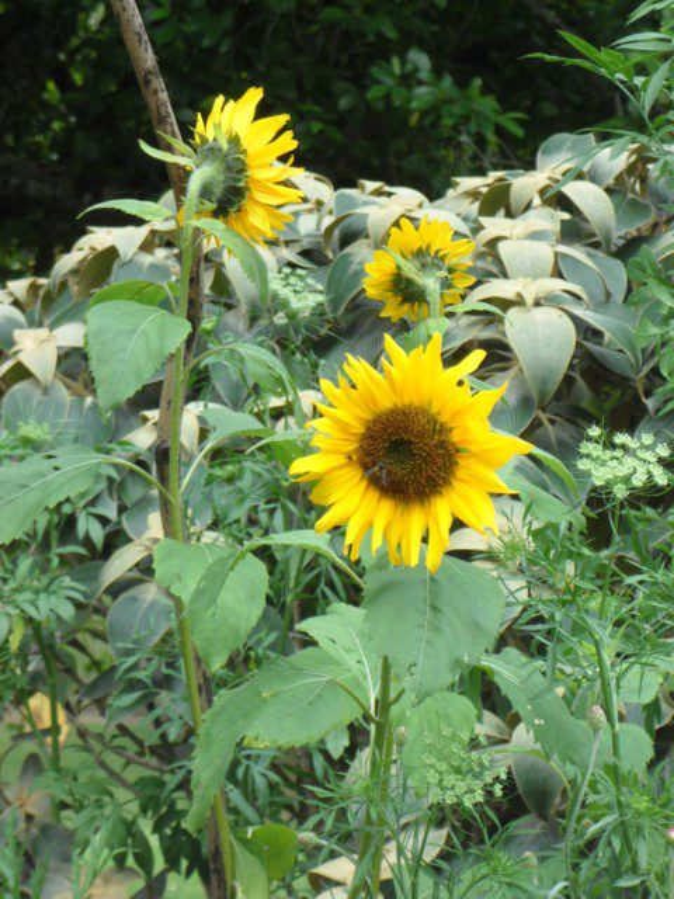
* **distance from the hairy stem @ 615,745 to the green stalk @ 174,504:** 14.7 inches
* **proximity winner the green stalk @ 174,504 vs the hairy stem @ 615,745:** the hairy stem
